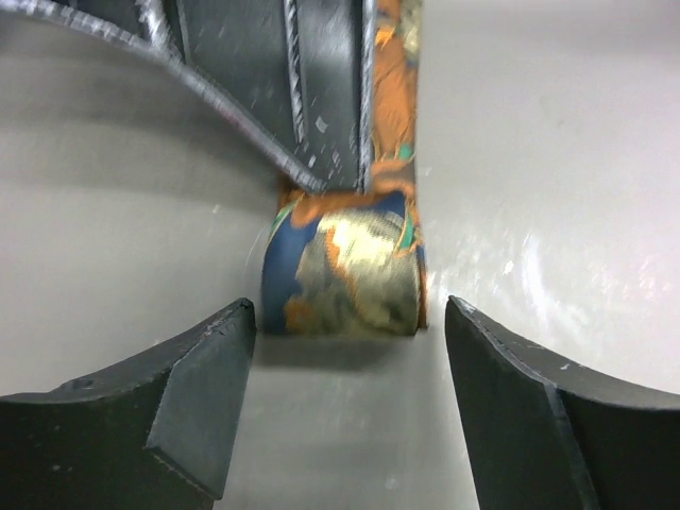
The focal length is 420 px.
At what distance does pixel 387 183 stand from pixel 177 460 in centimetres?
11.3

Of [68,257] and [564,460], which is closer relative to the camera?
[564,460]

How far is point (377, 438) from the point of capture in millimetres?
146

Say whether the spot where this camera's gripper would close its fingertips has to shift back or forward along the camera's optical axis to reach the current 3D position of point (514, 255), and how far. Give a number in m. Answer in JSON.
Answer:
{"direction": "forward", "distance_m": 0.024}

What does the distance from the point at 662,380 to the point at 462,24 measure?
0.186 meters

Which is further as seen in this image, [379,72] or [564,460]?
[379,72]

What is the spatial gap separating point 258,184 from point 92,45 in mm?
98

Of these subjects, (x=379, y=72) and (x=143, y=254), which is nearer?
(x=143, y=254)

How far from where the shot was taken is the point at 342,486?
0.460 ft

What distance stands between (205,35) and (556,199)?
155 millimetres

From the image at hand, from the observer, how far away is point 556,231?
0.589 feet

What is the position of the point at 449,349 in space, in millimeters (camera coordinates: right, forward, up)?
(36, 141, -32)

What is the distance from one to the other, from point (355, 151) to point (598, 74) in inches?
6.11

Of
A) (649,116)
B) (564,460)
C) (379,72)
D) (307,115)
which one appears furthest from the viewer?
(649,116)

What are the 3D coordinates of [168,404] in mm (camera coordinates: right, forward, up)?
(-35, 80, -29)

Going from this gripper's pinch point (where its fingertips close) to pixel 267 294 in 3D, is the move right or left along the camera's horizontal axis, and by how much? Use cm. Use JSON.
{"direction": "left", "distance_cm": 2.4}

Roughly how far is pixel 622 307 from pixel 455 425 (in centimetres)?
8.9

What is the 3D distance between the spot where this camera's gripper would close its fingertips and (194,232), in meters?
0.066

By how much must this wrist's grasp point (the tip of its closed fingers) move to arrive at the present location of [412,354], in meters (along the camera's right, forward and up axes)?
(0.024, 0.007, -0.018)

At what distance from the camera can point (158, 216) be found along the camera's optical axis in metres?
0.160

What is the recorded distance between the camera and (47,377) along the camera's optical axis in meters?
0.138

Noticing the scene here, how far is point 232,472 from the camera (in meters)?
0.137

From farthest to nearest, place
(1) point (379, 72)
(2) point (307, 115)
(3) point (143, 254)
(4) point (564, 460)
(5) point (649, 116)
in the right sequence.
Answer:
1. (5) point (649, 116)
2. (1) point (379, 72)
3. (3) point (143, 254)
4. (2) point (307, 115)
5. (4) point (564, 460)

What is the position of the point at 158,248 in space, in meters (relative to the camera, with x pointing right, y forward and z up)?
(-0.071, 0.156, 0.003)

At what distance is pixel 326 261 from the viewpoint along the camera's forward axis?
0.122 meters

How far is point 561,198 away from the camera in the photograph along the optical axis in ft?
0.606

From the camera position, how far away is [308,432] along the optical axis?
0.144m
